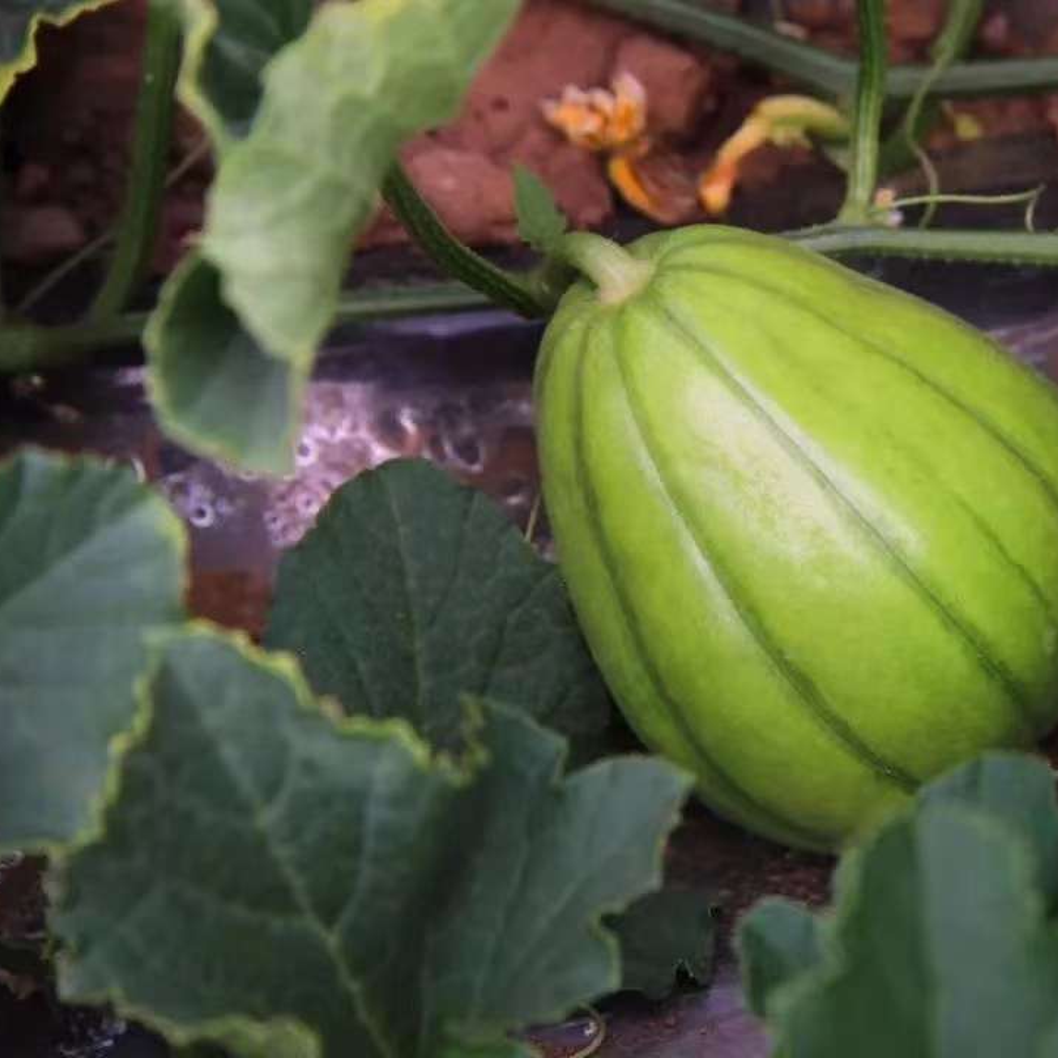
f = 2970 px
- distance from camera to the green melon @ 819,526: 69 centimetres
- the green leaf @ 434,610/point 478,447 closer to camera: The green leaf @ 434,610
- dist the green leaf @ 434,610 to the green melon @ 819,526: 10 centimetres
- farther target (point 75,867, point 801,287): Point 801,287
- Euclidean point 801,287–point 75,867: 23 centimetres
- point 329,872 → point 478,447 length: 27 centimetres
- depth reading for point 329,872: 60 centimetres
